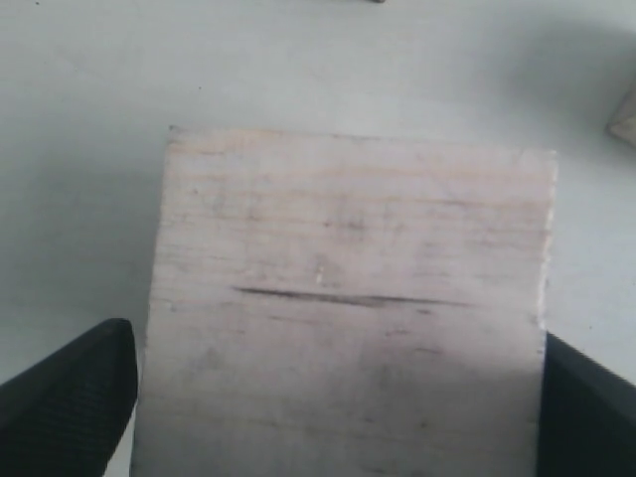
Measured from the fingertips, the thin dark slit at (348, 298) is 29 millimetres away.
